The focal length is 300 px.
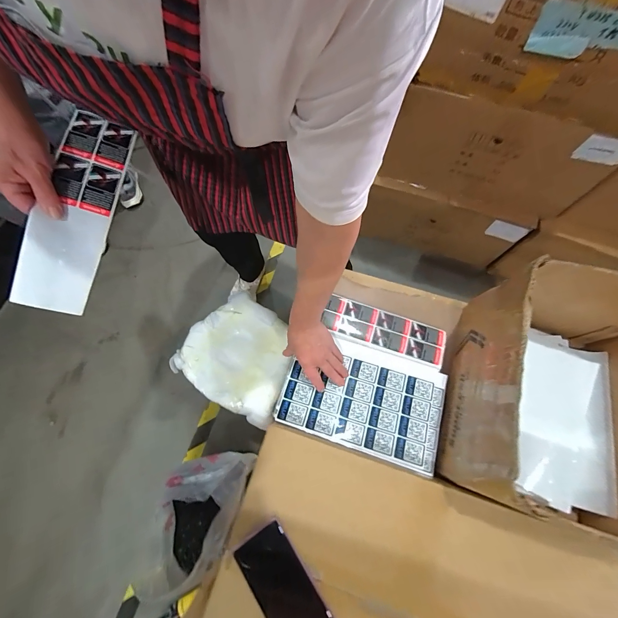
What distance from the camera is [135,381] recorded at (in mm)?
1035

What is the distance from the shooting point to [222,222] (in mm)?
689

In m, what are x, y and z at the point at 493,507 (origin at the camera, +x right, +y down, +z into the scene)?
(0.275, 0.296, 0.445)

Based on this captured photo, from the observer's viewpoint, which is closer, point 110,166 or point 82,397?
point 110,166

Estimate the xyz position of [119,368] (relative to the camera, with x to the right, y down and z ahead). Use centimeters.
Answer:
(-67.1, 21.1, 105.4)

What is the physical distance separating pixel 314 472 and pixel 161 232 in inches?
41.85

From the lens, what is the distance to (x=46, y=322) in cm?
108.5

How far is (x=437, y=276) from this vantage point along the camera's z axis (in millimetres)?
1118

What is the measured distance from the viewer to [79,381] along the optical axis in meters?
1.039

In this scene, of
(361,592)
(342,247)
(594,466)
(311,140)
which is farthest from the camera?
(594,466)

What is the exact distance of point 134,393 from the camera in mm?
1020

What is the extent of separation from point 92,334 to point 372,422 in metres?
1.065

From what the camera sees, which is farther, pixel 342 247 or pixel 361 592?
pixel 361 592

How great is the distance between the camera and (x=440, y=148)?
0.799 metres

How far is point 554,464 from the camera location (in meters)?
0.515

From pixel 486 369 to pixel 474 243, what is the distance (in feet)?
2.197

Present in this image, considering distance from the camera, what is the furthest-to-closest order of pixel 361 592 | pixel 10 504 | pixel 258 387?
pixel 10 504 → pixel 258 387 → pixel 361 592

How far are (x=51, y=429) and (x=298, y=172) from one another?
1259 millimetres

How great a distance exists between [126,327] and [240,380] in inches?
25.11

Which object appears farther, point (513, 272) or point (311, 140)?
point (513, 272)

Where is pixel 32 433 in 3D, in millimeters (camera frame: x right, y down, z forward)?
(-913, 412, 985)

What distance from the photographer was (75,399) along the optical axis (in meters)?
1.023

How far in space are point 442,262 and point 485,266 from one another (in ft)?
0.507
